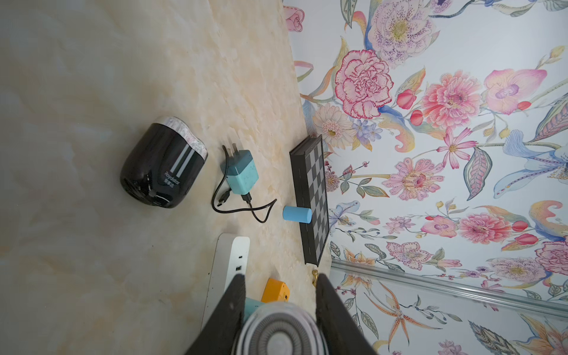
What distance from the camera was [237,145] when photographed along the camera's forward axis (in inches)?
11.57

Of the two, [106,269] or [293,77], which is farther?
[293,77]

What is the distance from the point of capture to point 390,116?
503mm

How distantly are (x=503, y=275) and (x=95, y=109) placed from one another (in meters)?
1.093

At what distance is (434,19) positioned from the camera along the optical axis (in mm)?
375

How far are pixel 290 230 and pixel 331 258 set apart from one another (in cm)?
53.3

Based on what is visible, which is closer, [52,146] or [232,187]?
[52,146]

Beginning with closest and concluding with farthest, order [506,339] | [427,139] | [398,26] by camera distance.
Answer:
[398,26] → [427,139] → [506,339]

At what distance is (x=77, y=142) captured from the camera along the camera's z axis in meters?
0.137

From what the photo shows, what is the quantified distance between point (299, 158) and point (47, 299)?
15.60 inches

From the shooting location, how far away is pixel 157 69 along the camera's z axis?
0.186 meters

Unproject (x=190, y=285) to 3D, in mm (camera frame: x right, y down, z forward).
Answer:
(-101, 117, 221)

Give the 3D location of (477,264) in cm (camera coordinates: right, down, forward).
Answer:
(67.4, 29.3, 68.2)

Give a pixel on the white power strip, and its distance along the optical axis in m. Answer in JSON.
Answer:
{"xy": [228, 261], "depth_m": 0.244}

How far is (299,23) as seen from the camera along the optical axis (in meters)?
0.453

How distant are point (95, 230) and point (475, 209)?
81.1 centimetres

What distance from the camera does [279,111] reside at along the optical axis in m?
0.415

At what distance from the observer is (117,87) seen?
158 mm
